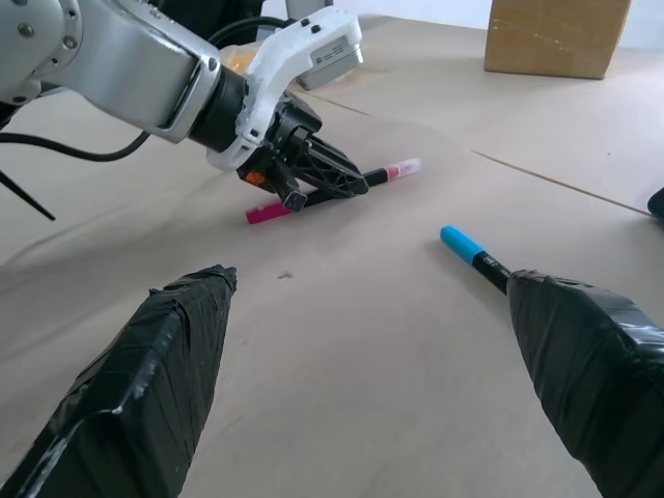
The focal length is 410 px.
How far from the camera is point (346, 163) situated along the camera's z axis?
0.287 meters

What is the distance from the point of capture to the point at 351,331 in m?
0.212

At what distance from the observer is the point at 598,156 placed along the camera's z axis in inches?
12.15

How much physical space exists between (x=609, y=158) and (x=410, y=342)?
0.233 metres

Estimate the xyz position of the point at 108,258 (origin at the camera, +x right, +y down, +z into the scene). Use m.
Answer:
(-0.150, 0.007, 0.283)

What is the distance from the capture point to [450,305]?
21.6cm

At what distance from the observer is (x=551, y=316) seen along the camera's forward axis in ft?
0.264

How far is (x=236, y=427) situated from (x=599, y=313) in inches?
6.06

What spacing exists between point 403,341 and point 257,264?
0.106 metres

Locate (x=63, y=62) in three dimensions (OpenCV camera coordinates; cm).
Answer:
(-12.1, -8.6, 18.7)

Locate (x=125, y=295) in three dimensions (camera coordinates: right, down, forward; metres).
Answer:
(-0.124, 0.029, 0.253)

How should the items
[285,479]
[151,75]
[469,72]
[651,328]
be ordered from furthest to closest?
1. [469,72]
2. [151,75]
3. [285,479]
4. [651,328]

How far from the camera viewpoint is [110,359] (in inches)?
2.40

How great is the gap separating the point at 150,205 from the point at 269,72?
15.8cm

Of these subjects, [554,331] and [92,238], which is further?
[92,238]

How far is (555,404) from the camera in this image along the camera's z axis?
3.07 inches

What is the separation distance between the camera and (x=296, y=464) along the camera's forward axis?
6.41 inches

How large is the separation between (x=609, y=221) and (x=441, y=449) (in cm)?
18.6

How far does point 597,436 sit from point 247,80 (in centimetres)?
23.9

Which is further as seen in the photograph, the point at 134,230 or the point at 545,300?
the point at 134,230

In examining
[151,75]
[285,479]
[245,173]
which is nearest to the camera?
[285,479]

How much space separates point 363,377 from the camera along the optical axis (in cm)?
19.0
